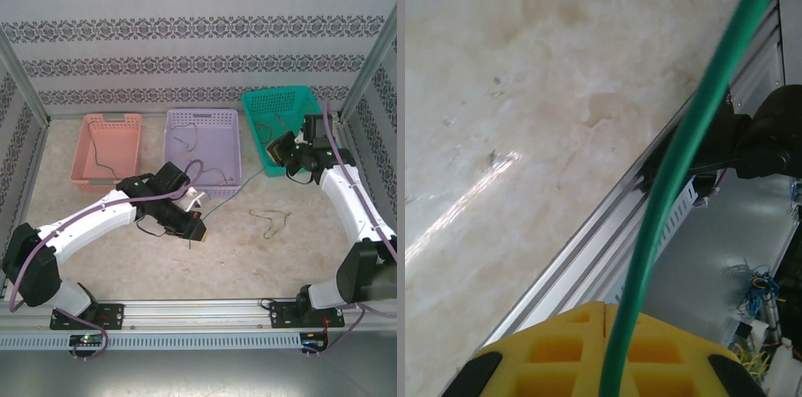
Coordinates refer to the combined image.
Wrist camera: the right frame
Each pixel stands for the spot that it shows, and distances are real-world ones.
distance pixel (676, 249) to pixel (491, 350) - 401 mm
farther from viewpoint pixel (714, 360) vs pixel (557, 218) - pixel (557, 218)
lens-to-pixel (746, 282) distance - 669 mm
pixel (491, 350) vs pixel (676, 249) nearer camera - pixel (491, 350)
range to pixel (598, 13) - 278 mm
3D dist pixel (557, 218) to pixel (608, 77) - 137 mm
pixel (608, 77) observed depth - 299 mm
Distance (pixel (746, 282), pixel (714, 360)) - 681 mm
